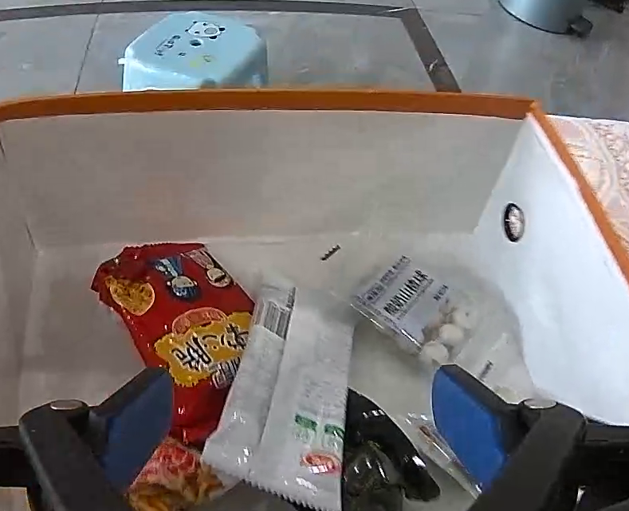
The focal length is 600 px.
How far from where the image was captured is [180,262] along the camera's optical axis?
0.32 meters

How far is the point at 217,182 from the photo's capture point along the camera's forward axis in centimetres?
32.4

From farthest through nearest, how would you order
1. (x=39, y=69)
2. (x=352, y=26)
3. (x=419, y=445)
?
(x=352, y=26) > (x=39, y=69) > (x=419, y=445)

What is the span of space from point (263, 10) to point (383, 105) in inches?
45.94

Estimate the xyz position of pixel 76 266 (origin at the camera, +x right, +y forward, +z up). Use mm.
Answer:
(-144, 340, -7)

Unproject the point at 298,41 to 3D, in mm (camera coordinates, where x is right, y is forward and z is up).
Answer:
(-35, 1275, 477)

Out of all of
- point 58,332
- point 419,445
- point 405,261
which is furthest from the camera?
point 405,261

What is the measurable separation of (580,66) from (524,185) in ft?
4.27

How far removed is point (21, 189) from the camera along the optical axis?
0.982 feet

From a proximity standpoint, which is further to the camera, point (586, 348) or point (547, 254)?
point (547, 254)

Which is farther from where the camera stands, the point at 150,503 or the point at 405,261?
the point at 405,261

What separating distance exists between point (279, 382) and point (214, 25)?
2.884ft

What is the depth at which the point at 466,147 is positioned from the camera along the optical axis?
13.09 inches

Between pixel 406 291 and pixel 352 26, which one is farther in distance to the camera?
pixel 352 26

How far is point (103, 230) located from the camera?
0.34m

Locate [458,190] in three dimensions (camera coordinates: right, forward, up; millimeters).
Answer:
(90, 362, 40)

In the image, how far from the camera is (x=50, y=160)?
0.29m

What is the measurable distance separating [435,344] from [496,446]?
22.7 cm

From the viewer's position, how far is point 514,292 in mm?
354

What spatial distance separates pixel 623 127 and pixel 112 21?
1.15 meters

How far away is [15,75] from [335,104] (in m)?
1.08

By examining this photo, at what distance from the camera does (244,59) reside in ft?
3.12

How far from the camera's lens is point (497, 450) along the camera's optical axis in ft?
0.34
